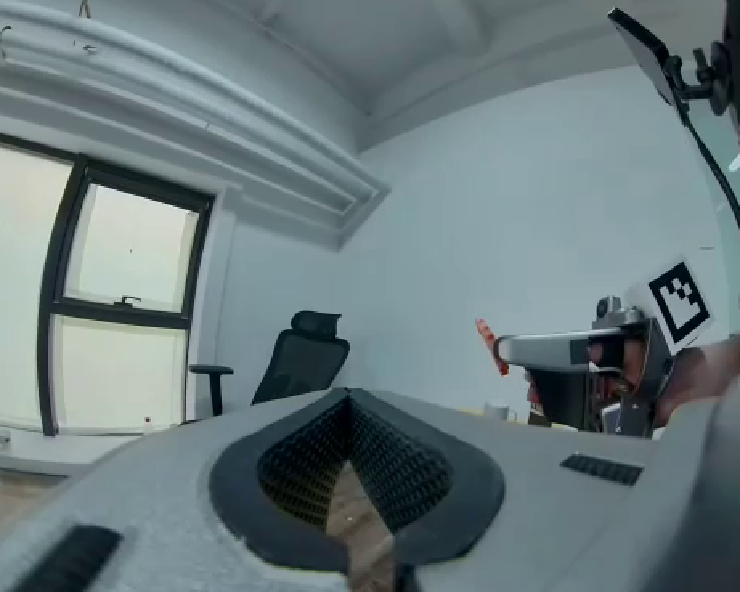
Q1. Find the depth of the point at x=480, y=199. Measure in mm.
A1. 1316

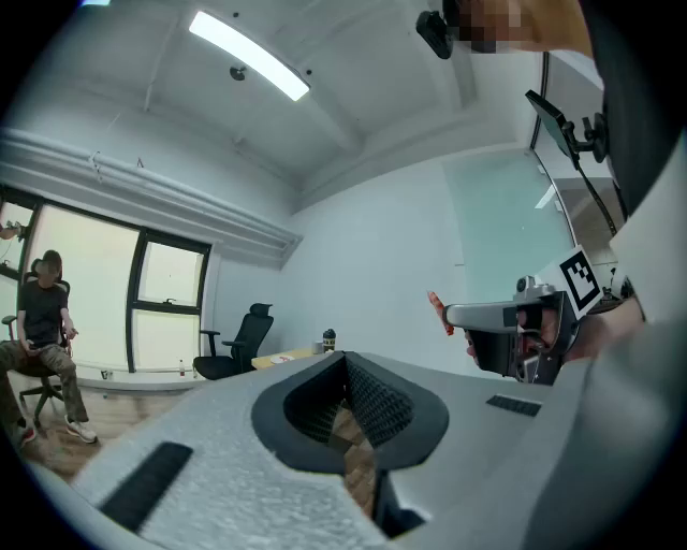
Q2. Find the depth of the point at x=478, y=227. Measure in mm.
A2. 1007

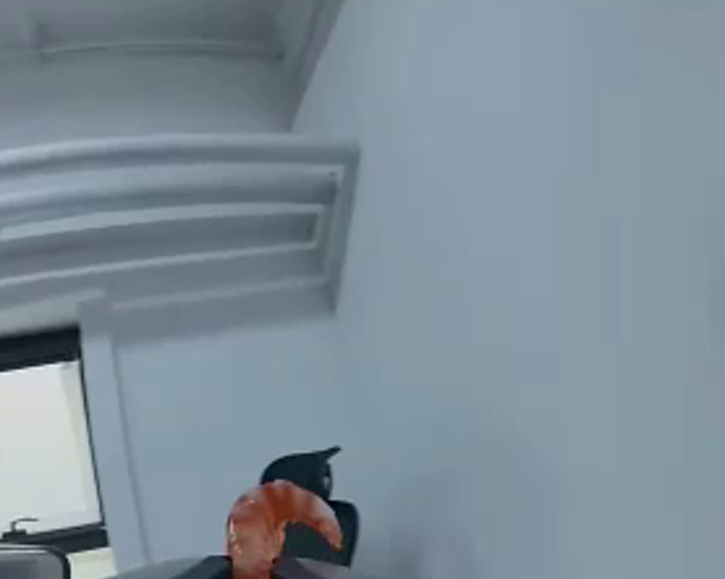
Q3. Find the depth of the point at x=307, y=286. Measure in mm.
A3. 1730

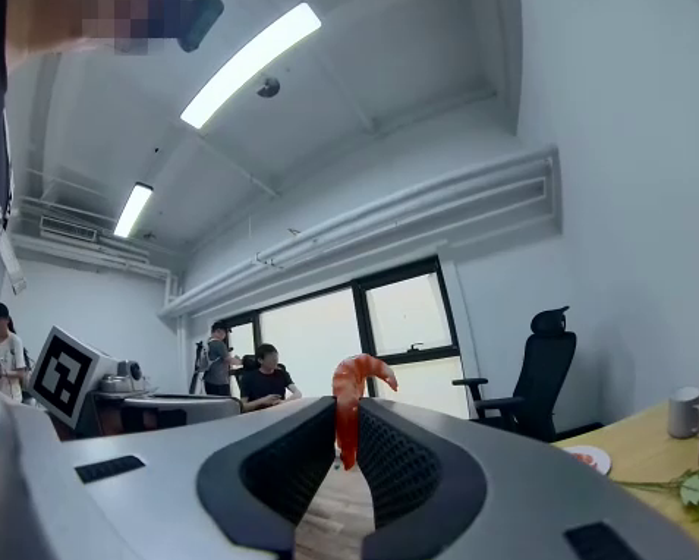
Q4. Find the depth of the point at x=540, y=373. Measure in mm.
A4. 984

